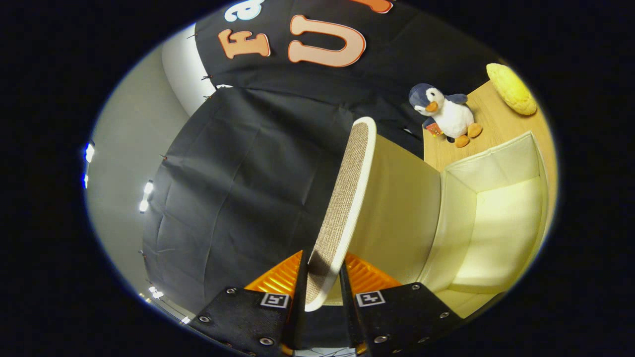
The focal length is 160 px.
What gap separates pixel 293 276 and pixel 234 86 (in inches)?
52.33

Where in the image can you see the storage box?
(496, 223)

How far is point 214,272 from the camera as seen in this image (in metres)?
0.648

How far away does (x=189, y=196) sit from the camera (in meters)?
0.734

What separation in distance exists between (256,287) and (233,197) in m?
0.796

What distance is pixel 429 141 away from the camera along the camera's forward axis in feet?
1.652

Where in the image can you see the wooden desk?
(496, 119)

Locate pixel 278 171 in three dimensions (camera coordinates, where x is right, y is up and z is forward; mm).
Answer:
(-218, 79, 790)

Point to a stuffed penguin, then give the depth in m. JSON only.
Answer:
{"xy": [449, 116], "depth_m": 0.299}

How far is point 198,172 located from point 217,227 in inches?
15.36

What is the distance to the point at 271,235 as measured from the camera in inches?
28.69

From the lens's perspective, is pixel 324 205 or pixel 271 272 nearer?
pixel 271 272

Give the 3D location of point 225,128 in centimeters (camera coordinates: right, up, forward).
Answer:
(-60.6, 40.7, 83.9)

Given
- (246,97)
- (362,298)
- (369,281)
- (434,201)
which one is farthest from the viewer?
(246,97)

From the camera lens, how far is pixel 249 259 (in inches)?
27.48

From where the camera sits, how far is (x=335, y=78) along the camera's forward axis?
631mm

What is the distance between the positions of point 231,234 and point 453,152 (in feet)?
3.370

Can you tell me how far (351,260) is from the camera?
115 mm

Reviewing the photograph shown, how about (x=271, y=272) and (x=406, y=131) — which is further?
(x=406, y=131)

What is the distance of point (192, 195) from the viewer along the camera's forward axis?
2.422ft
